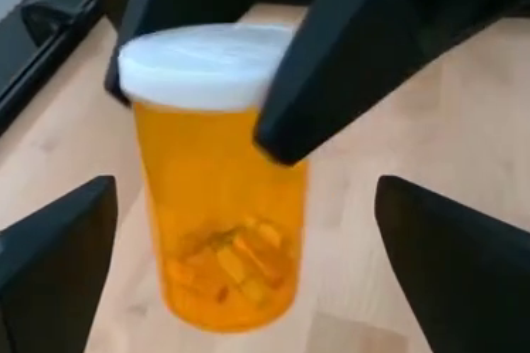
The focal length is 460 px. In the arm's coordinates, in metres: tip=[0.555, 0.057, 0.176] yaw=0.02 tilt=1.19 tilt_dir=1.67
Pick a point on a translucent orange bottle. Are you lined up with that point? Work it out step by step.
Translucent orange bottle: pixel (218, 197)
Spot straight below the gripper: (247, 204)
Offset right in the picture ≈ -0.004 m
Offset up in the picture ≈ -0.009 m
Picture right, in the arm's axes = (cos(yaw), sin(yaw)) = (cos(0.02), sin(0.02)) = (1.000, 0.020)
Picture up, in the arm's axes = (-sin(yaw), cos(yaw)) = (-0.020, 1.000)
Move = offset right × picture right + offset up × picture up = -0.004 × (1.000, 0.020) + (-0.009) × (-0.020, 1.000) = (-0.004, -0.009) m
New position = tip + move = (0.555, 0.057) + (-0.004, -0.009) = (0.551, 0.048) m
Length of the move = √((-0.004)² + (-0.009)²) = 0.010 m
Lined up (within 0.02 m)? 0.010 < 0.02, so yes
